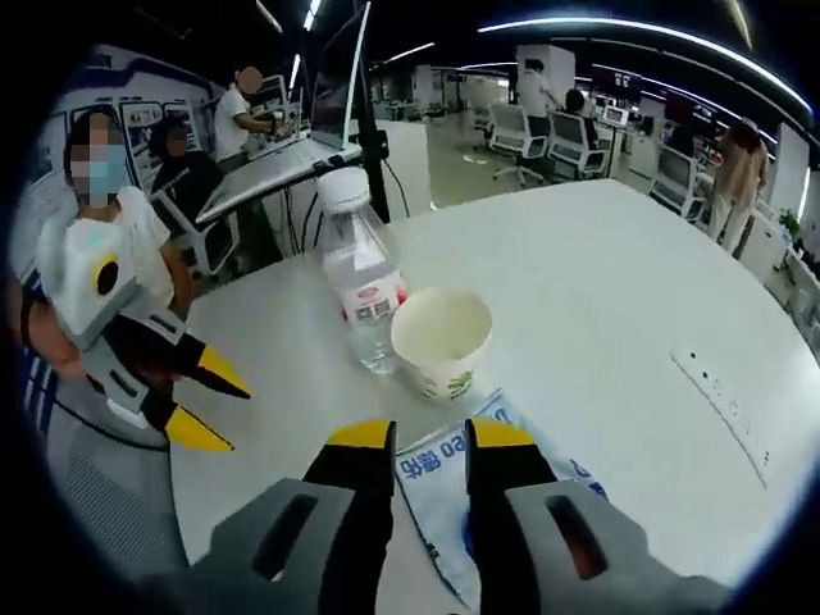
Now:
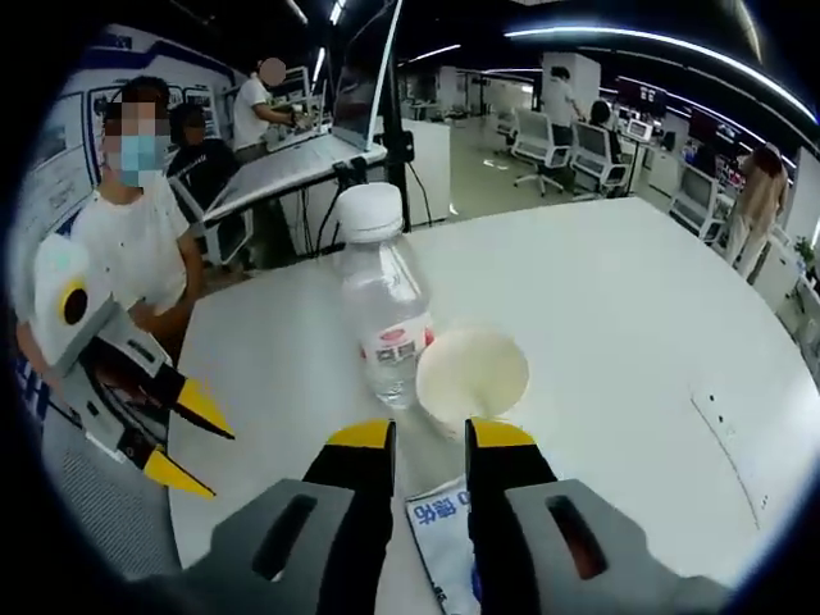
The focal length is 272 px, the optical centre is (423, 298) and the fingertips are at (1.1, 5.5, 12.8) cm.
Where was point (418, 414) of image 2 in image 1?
[399, 377]
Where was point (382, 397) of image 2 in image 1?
[367, 364]
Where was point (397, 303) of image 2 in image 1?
[370, 265]
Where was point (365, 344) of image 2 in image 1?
[345, 302]
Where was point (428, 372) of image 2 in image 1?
[402, 328]
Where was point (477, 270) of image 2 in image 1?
[451, 250]
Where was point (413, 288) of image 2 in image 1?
[382, 251]
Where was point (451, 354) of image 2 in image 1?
[422, 311]
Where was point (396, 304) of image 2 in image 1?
[369, 266]
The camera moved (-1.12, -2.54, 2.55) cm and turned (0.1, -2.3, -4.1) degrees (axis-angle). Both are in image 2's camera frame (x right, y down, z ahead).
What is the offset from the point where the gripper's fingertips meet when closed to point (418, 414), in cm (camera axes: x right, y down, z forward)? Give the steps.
In image 1: (399, 377)
Lens distortion: too large to triangulate
Depth by eye ≈ 21.2 cm
Right of the camera ≈ -0.4 cm
Down from the camera ≈ 9.7 cm
Offset = (right, down, depth) - fingertips = (-0.4, 9.7, 21.2) - (1.1, 5.5, 12.8) = (-1.5, 4.2, 8.4) cm
Between the fingers? no
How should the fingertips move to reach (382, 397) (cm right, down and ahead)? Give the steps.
In image 1: (367, 364)
Lens distortion: too large to triangulate
Depth by eye ≈ 21.2 cm
Right of the camera ≈ -3.4 cm
Down from the camera ≈ 8.2 cm
Offset = (right, down, depth) - fingertips = (-3.4, 8.2, 21.2) - (1.1, 5.5, 12.8) = (-4.5, 2.7, 8.4) cm
Between the fingers? no
